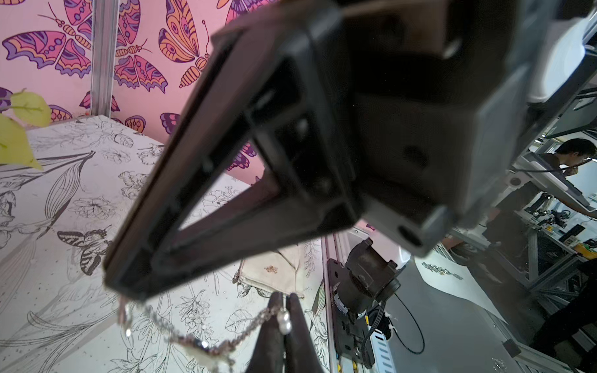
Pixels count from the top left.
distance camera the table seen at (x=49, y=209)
It's roughly 334 millimetres from the lens.
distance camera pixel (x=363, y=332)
It's roughly 427 millimetres from the lens.
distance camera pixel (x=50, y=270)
It's roughly 276 millimetres from the lens.
